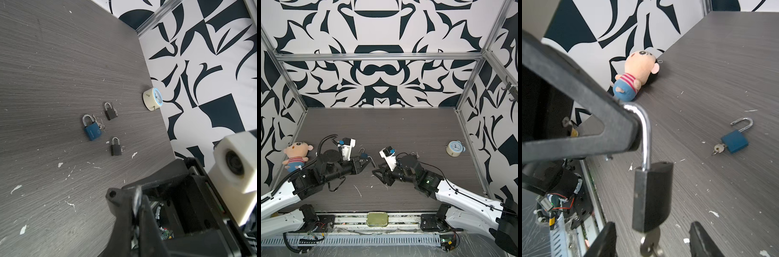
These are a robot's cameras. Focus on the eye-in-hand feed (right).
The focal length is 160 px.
Question: How much do the fingers need to go left or right to get in line with the open blue padlock seen at (735, 141)? Use inches. Reply in plain English.
Answer: Should be 6.2 in right.

Question: How far away along the pointing direction is the open blue padlock seen at (735, 141) from the gripper fingertips? Use inches. Reply in plain English.
Answer: Something like 8.1 in.

